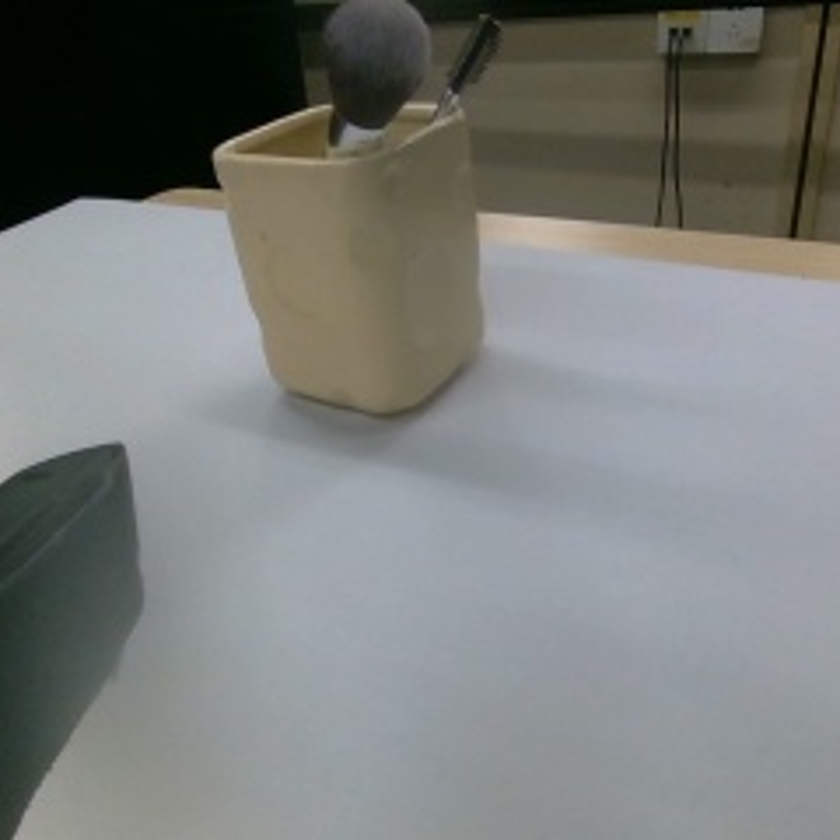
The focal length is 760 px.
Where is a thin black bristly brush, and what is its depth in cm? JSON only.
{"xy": [481, 43], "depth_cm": 28.4}
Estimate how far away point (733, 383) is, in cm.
31.2
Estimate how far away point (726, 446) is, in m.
0.279
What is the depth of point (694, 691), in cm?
19.7
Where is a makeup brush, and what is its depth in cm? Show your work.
Pixel: (376, 36)
Endpoints: (330, 78), (421, 78)
Size in pixels = 421 − 330 = 91 px
Physical size ≈ 2.9 cm
Depth = focal length × physical size / size in pixels = 760 × 2.9 / 91 = 24.2 cm
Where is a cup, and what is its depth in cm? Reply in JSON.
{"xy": [355, 225], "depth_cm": 26.7}
